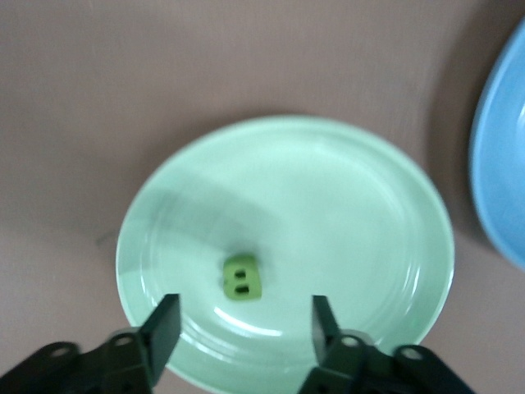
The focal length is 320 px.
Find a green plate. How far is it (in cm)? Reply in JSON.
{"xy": [338, 217], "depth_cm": 19.5}
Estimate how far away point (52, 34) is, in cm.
16.0
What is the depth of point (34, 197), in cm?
19.2
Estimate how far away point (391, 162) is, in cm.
16.2
